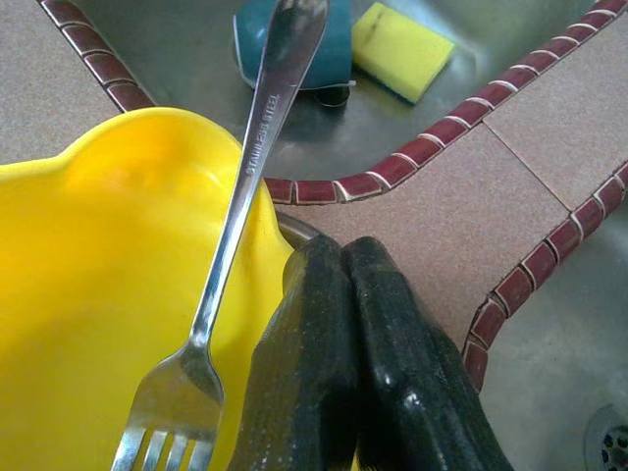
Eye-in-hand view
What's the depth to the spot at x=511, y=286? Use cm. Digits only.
17.7
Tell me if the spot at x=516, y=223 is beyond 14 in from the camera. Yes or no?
No
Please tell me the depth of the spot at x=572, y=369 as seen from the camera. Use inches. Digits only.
13.3
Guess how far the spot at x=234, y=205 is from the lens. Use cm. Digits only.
11.5
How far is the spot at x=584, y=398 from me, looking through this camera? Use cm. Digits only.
33.1
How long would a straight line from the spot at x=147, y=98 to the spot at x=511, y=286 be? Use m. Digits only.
0.190
